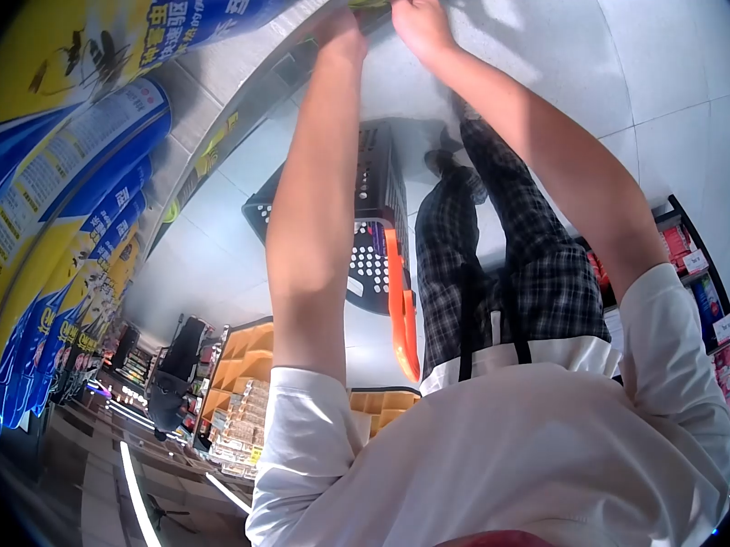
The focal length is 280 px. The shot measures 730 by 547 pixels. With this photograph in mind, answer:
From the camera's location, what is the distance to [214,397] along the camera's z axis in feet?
8.306

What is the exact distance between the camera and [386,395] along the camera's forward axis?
73.4 centimetres

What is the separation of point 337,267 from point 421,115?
0.890 metres

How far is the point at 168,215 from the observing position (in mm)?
511

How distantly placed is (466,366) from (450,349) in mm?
75

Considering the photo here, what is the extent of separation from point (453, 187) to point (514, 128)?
677 mm

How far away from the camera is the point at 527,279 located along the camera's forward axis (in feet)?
1.465

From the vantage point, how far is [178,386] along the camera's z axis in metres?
2.505

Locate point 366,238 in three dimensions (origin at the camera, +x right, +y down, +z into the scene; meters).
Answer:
(0.004, -0.123, 1.006)

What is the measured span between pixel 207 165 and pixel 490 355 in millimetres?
758

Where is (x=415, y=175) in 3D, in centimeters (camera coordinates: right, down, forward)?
(21.7, -41.7, 114.6)

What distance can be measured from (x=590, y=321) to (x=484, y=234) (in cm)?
97.0

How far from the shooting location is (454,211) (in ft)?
2.319

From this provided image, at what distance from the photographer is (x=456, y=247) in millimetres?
603

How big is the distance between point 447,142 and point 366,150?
40.9 cm

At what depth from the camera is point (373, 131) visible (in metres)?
0.857

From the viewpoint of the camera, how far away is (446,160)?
100.3 cm

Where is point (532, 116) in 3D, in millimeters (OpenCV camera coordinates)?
(145, -135, 185)
